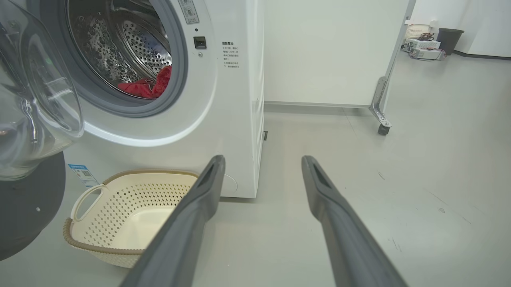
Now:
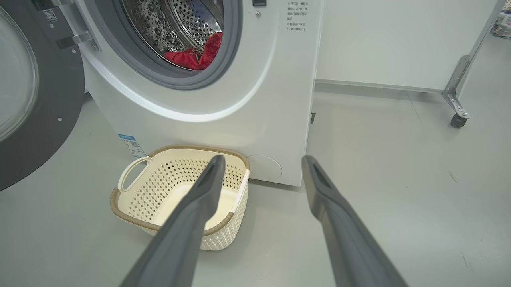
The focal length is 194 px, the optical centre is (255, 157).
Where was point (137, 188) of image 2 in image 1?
[92, 217]
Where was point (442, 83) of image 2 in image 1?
[369, 100]
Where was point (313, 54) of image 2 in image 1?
[248, 85]
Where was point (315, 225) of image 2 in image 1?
[272, 231]
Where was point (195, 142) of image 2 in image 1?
[152, 166]
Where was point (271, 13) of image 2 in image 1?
[210, 54]
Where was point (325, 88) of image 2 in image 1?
[276, 108]
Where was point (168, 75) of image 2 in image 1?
[121, 104]
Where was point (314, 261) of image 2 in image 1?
[272, 264]
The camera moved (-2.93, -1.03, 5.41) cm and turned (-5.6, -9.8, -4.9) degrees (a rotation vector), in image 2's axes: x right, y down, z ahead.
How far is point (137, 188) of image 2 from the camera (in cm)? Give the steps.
Match in image 1: (92, 217)
Lens distortion: small
Corrected for the turn = (92, 217) rotated by (5.6, 9.8, 4.9) degrees = (141, 180)
Parallax in y = 180 - 188 = -8 px, too small to triangulate
Estimated depth ≈ 47.2 cm
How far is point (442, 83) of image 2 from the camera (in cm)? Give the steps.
Match in image 1: (369, 100)
Lens distortion: too large to triangulate
Estimated depth ≈ 78.2 cm
